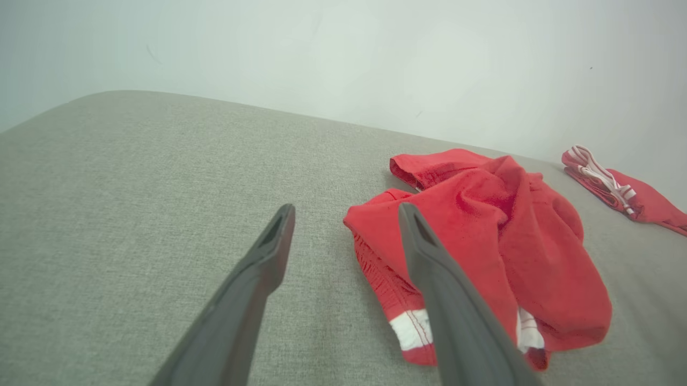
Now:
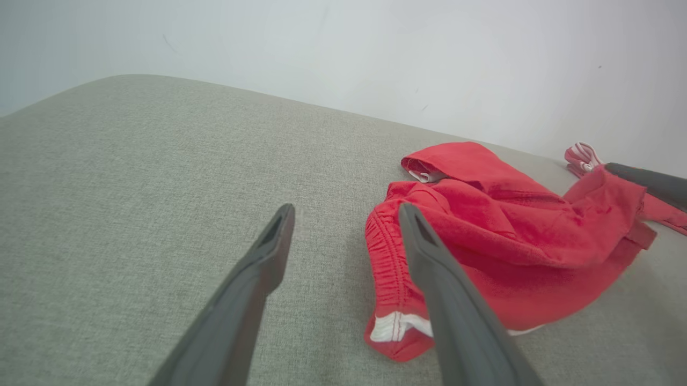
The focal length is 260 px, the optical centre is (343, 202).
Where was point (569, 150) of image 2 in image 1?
[566, 153]
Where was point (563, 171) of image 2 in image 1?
[560, 174]
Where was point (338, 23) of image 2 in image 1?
[330, 31]
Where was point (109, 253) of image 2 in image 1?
[103, 308]
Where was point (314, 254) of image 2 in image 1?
[327, 293]
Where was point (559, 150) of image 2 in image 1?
[556, 154]
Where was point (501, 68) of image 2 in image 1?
[494, 72]
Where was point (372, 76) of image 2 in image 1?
[365, 83]
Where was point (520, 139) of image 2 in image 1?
[514, 141]
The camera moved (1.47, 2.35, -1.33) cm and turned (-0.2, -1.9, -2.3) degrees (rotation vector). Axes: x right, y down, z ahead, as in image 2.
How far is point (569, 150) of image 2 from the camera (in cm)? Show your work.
Same point in image 1: (566, 153)
Lens distortion: too large to triangulate
Depth: about 50.7 cm
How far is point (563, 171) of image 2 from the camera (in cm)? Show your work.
Same point in image 1: (560, 174)
Lens distortion: too large to triangulate
Depth: about 48.2 cm
